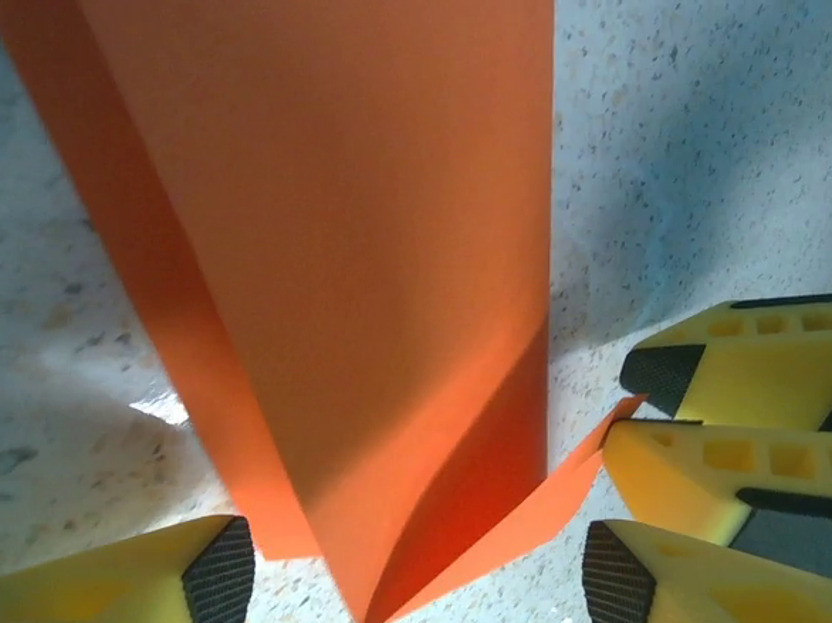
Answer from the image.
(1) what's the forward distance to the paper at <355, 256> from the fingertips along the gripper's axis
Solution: 0.030 meters along the approach axis.
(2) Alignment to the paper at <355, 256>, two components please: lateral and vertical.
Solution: 0.012 meters to the left and 0.040 meters up.
